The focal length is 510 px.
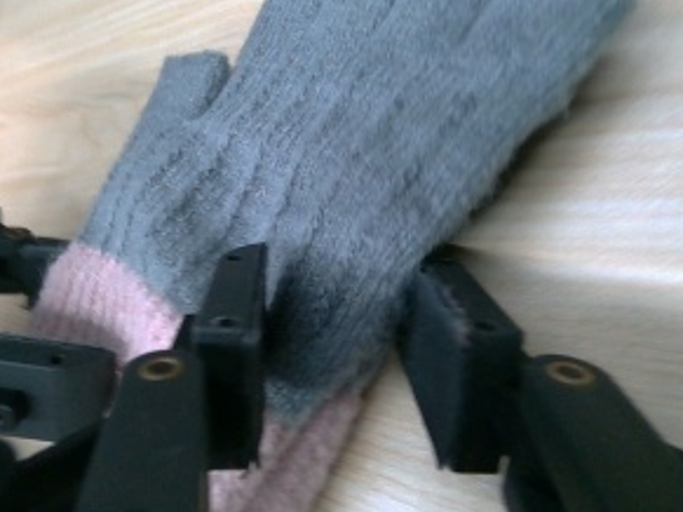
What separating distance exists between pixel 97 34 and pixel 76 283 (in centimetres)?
15.4

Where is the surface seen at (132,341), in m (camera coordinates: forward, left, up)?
(0.119, 0.051, -0.021)

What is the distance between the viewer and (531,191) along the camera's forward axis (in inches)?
4.15

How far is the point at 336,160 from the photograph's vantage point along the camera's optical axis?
0.366ft

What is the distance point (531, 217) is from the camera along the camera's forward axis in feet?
0.341

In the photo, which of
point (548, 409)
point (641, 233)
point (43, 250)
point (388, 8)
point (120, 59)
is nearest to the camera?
point (548, 409)

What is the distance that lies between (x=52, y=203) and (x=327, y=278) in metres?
0.168

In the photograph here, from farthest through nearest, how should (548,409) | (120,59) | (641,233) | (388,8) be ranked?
(120,59)
(388,8)
(641,233)
(548,409)

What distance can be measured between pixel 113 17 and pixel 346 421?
0.210 m

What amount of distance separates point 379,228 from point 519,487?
0.053 m

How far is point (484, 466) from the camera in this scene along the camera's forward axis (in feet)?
0.245

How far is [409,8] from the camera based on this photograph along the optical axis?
0.376ft

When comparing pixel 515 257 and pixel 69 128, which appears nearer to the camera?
pixel 515 257

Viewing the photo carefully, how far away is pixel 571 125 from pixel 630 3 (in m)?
0.022

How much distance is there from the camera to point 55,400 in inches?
3.56

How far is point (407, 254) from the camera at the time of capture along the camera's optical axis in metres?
0.099

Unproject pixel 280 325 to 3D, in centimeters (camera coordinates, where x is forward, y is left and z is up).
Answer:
(9.9, 1.2, -1.3)

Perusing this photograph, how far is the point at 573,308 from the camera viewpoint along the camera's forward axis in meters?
0.097

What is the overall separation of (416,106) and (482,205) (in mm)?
25

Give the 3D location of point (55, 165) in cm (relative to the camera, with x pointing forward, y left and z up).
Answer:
(22.1, 13.3, 4.2)

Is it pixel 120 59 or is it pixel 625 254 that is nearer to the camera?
pixel 625 254

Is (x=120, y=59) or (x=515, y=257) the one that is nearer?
(x=515, y=257)

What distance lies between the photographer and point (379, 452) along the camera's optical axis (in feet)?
0.359
